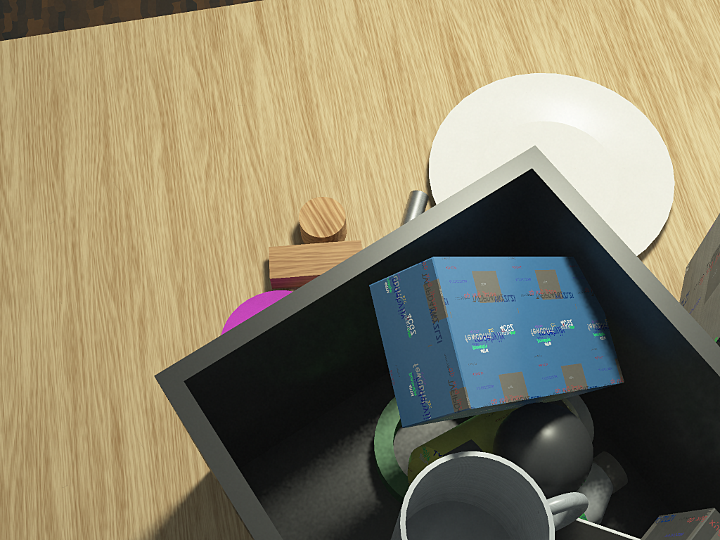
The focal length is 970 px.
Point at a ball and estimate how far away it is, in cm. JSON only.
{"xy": [546, 446], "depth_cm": 62.5}
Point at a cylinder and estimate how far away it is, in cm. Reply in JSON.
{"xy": [322, 221], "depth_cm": 86.9}
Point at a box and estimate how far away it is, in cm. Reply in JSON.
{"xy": [491, 335], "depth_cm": 59.2}
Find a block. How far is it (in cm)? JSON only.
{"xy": [306, 261], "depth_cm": 86.0}
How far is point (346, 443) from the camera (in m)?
0.803
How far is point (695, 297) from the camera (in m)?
0.791
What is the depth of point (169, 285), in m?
0.875
